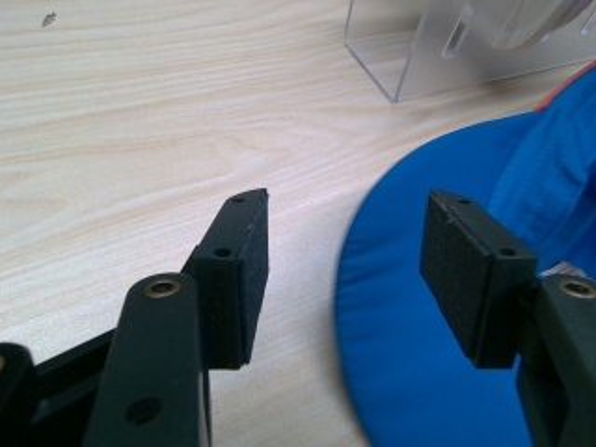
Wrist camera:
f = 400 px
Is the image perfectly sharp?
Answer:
No, it looks slightly soft and grainy.
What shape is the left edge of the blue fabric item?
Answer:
Its left edge is a smooth, rounded curve.
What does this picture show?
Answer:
An open black robot gripper is held above a pale wood-grain surface, with a blue fabric item on the right and a clear plastic object at the top.
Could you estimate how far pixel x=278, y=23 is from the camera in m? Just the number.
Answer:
0.275
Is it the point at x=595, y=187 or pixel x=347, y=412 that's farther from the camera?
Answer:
point at x=595, y=187
